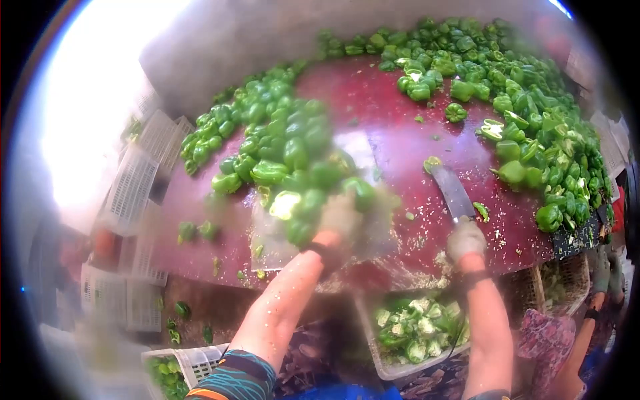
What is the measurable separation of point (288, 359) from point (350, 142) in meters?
0.598

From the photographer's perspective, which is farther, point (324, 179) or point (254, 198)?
point (254, 198)

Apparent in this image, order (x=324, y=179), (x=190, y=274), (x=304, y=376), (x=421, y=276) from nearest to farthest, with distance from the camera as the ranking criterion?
(x=304, y=376)
(x=421, y=276)
(x=324, y=179)
(x=190, y=274)

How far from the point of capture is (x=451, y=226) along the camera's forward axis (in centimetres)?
45.6

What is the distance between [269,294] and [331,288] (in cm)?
23.5

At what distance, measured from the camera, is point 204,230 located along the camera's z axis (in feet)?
1.957

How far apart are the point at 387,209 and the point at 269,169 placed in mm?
358

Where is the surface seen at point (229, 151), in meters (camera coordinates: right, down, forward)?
(-0.407, -0.264, 0.768)

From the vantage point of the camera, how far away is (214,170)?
754 millimetres

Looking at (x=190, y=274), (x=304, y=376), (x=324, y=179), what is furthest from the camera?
(x=190, y=274)

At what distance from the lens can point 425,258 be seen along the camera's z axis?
451mm

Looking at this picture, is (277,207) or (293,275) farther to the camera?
(277,207)

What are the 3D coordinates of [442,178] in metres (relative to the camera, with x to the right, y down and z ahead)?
(0.317, -0.095, 0.491)

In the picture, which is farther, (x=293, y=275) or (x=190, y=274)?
(x=190, y=274)

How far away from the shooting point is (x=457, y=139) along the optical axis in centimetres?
53.6

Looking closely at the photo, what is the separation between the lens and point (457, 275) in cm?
41.2

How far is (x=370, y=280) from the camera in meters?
0.474

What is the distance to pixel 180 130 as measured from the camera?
1.086m

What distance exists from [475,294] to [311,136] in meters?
0.580

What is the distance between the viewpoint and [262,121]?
784 millimetres

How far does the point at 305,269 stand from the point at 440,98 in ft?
2.567

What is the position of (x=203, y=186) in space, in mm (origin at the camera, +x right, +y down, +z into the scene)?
(-508, -113, 732)

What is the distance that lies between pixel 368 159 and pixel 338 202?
21.9cm
